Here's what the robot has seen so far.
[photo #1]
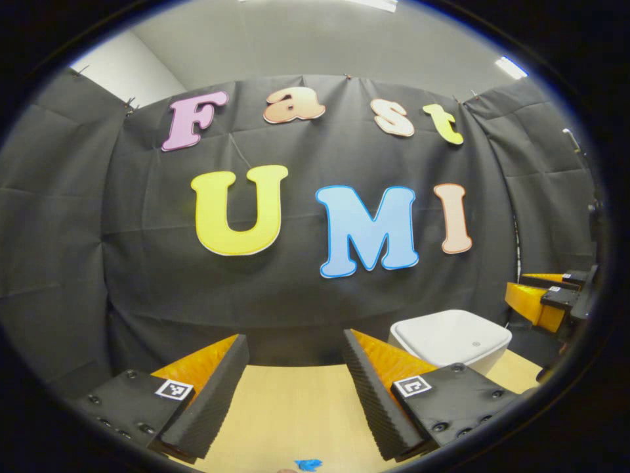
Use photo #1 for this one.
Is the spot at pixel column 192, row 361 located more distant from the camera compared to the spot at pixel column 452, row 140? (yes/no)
no
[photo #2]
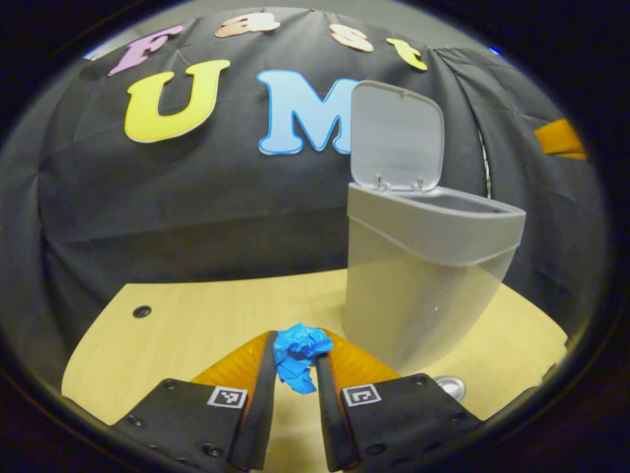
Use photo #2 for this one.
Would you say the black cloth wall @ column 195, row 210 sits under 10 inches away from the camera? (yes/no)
no
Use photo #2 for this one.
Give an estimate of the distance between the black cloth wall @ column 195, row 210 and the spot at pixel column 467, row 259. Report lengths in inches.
They're about 23.5 inches apart.
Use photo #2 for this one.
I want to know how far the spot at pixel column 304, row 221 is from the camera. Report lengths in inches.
Approximately 24.4 inches.
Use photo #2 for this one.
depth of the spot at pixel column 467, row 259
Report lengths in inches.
Looks like 5.7 inches.
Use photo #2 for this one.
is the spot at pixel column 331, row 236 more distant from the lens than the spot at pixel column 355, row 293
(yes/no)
yes
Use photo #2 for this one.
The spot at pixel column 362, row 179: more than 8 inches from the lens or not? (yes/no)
yes
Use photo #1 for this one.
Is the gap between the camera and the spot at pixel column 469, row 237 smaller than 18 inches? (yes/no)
no
